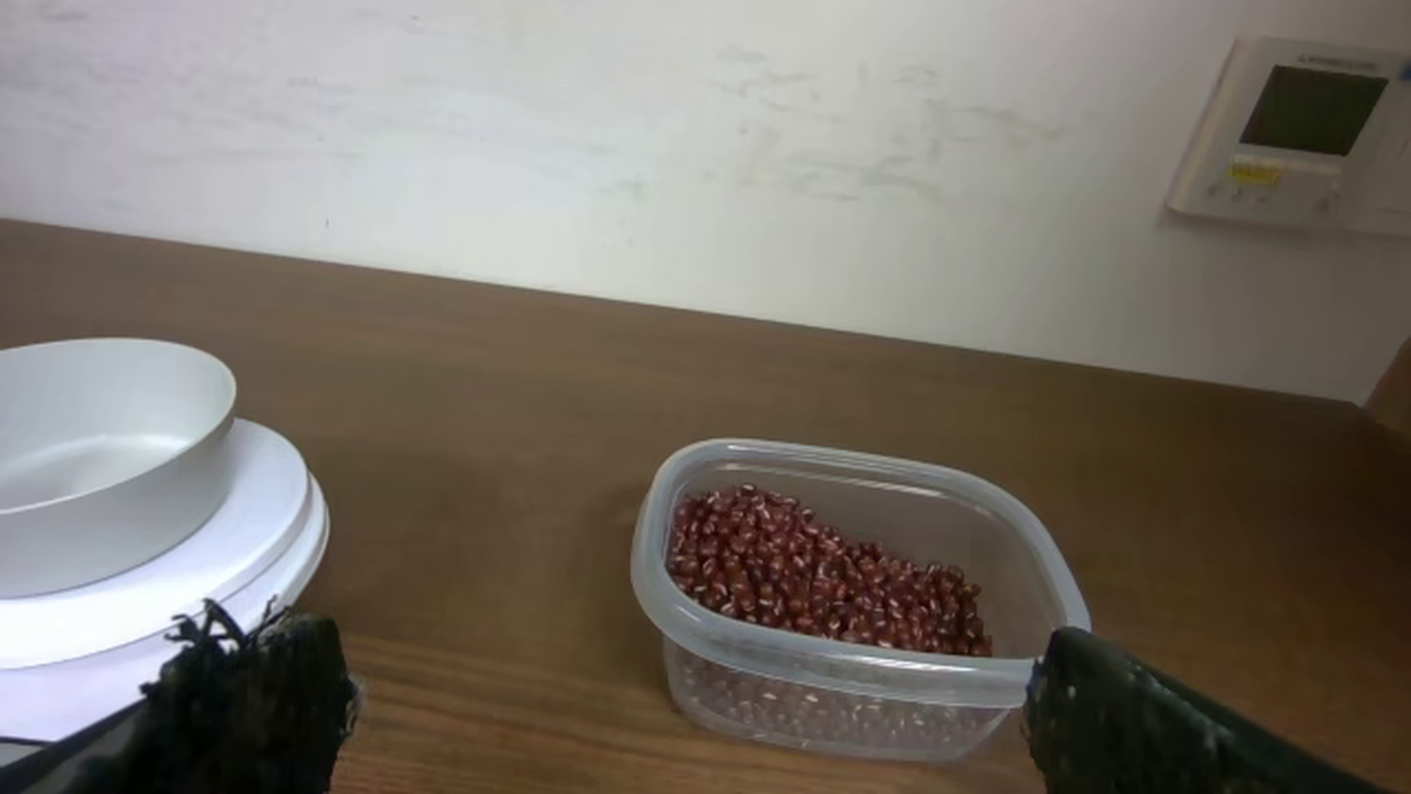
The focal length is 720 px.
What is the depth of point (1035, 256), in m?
0.582
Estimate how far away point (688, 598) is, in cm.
23.1
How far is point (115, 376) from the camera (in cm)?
30.6
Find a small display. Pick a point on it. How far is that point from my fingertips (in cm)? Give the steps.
Where the fingertips would meet: at (698, 658), depth ≈ 9.5 cm
Small display: at (1293, 129), depth ≈ 51.9 cm
Forward = object depth − fingertip depth = 51.9 − 9.5 = 42.4 cm
Right of the fingertips ≈ 43.5 cm
Down from the fingertips ≈ -23.0 cm
Total distance = √(forward² + right² + down²) = √(42.4² + 43.5² + (-23.0)²) = 65.0 cm
